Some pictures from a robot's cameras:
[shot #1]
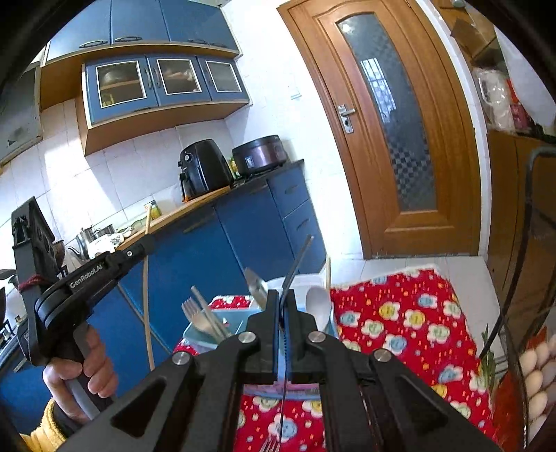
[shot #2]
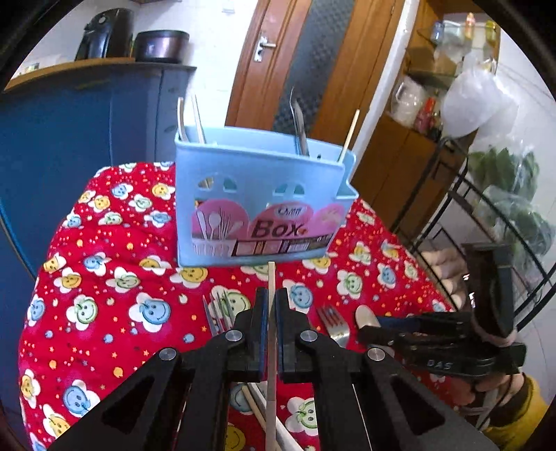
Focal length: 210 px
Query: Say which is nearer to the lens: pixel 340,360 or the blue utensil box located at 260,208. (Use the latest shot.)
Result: It's pixel 340,360.
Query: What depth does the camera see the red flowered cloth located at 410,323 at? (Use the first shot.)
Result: It's roughly 28 cm from the lens.
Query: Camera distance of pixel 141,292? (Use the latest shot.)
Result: It's about 17 cm away.
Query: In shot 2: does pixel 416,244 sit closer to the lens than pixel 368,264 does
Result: no
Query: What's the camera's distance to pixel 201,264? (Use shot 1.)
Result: It's about 76 cm away.
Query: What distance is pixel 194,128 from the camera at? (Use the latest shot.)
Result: It's about 17 cm away.
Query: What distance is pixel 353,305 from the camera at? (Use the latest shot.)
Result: Its depth is about 23 cm.
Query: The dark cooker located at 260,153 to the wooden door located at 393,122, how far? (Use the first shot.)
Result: I get 80 cm.
